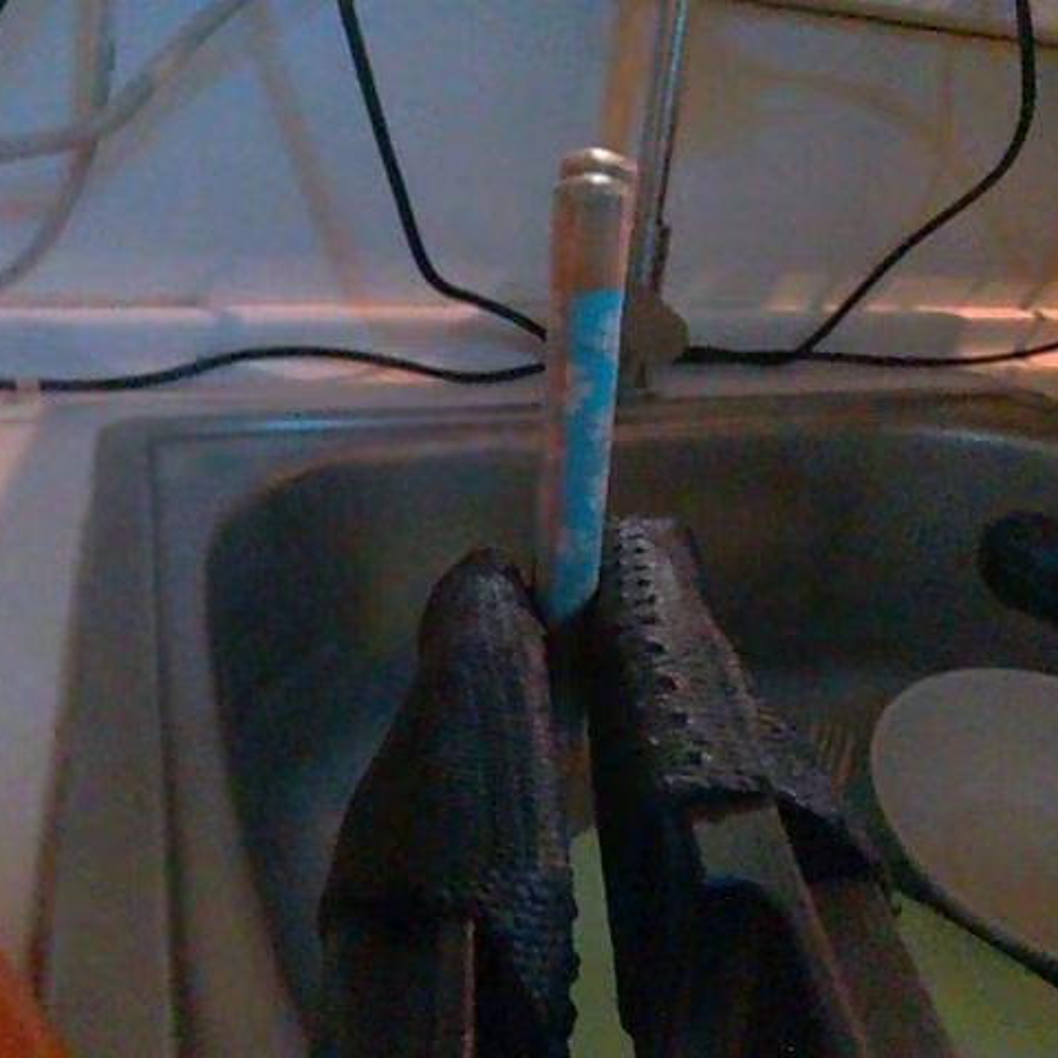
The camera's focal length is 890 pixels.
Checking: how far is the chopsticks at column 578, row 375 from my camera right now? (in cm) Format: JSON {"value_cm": 8.2}
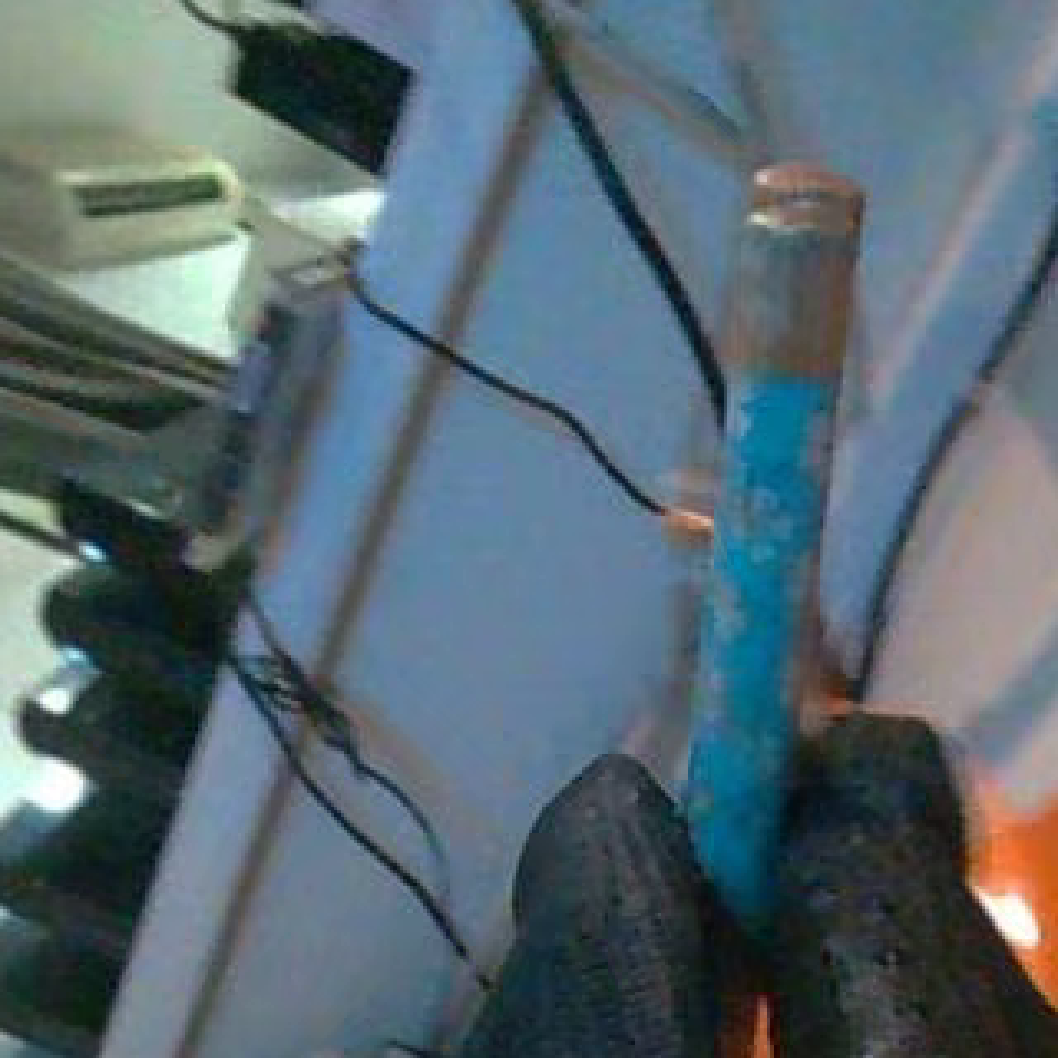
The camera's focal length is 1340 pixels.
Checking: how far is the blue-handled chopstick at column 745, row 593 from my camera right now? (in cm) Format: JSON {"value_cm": 8.7}
